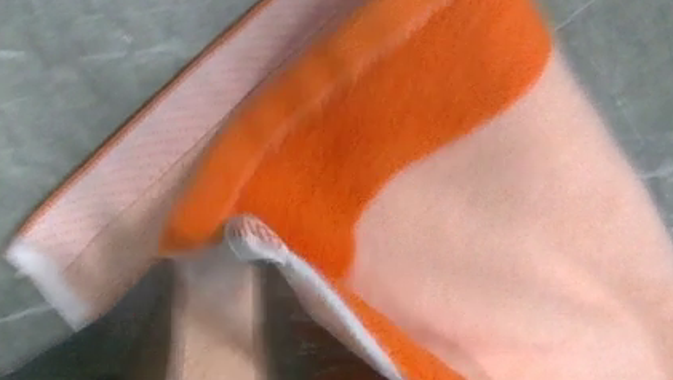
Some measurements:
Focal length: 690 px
(1) Can you tell how far the orange towel located at x=465, y=203 is from the camera (cm)? Reply in plain English.
Solution: Depth: 23.1 centimeters.
(2) What is the distance between the camera and the spot at x=360, y=363 (cm)? Reply in plain English.
Solution: Maybe 9.2 centimeters.
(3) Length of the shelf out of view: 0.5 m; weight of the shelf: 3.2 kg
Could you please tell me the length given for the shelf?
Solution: The length given for the shelf is 0.5 m.
(4) Do you think the spot at x=61, y=146 or the spot at x=408, y=353 is closer to the camera? Reply in plain English.
Solution: The spot at x=61, y=146 is in front.
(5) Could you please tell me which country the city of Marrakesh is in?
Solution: Morocco
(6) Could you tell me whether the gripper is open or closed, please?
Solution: It's hard to tell, as the cloth hides part of it.
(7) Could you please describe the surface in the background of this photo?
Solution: It is a grey surface with some light scratches or streaks.
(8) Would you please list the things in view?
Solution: A patterned cloth, part of the gripper and a grey surface.
